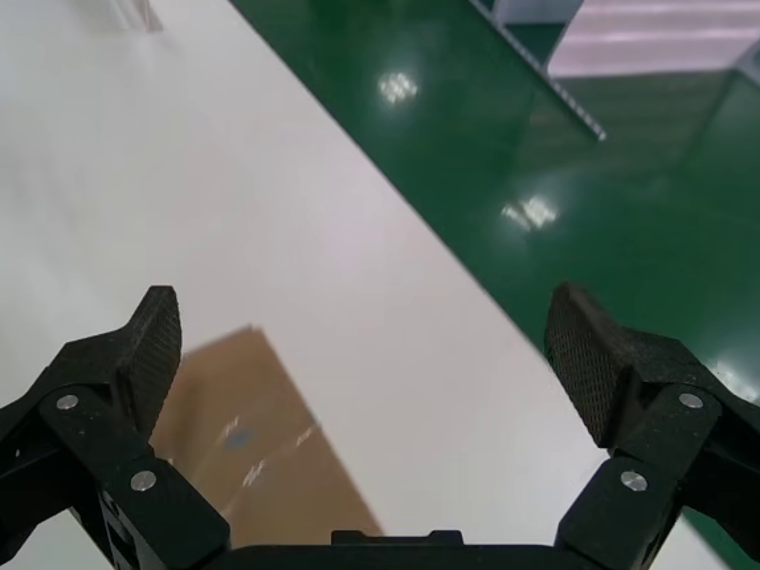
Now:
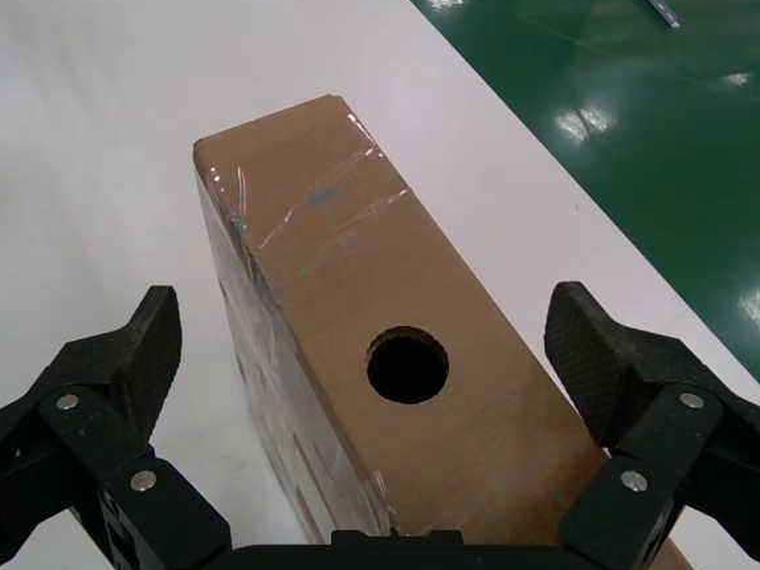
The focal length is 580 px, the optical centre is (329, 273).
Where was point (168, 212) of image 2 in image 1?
hidden
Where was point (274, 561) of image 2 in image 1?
on the gripper
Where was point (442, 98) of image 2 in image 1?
[383, 235]
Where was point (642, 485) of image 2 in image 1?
on the gripper
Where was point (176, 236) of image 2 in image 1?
hidden
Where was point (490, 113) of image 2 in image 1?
[427, 248]
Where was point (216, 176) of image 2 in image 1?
hidden
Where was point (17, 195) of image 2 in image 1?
out of view
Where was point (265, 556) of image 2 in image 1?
on the gripper
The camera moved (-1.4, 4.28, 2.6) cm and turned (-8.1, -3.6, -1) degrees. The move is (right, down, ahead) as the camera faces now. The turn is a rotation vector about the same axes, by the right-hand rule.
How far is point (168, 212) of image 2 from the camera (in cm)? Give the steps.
Match in image 1: hidden, so can't triangulate
Estimated depth ≈ 44.5 cm
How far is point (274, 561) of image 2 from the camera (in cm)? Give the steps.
Match in image 1: it moves with the camera, so can't triangulate
Estimated depth ≈ 6.7 cm
